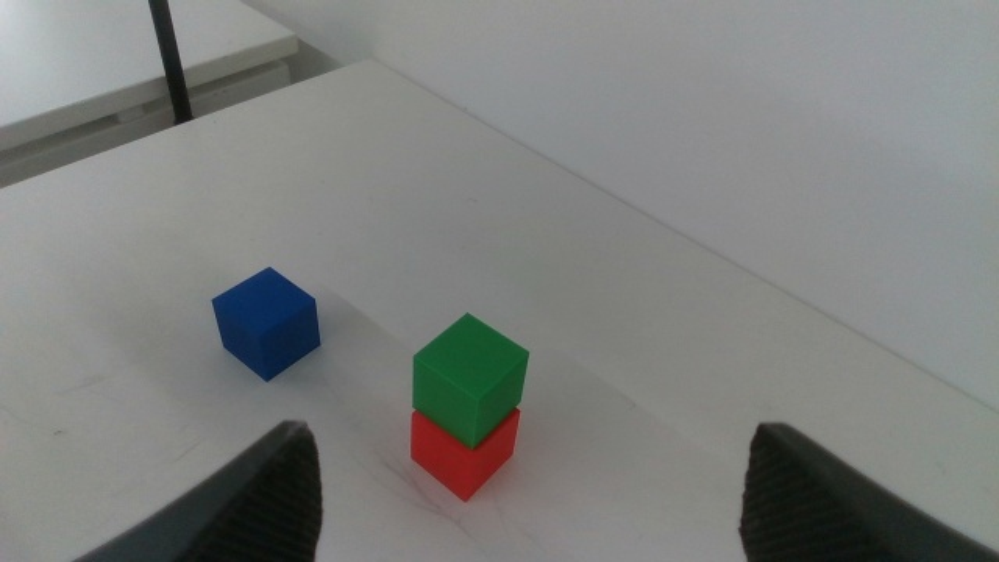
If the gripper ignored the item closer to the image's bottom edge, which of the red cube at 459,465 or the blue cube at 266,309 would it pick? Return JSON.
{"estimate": "the blue cube"}
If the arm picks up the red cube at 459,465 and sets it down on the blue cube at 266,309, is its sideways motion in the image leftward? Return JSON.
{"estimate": "yes"}
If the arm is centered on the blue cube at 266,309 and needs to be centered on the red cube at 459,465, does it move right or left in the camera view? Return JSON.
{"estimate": "right"}
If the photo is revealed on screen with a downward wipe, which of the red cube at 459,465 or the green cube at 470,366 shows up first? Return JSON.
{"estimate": "the green cube"}
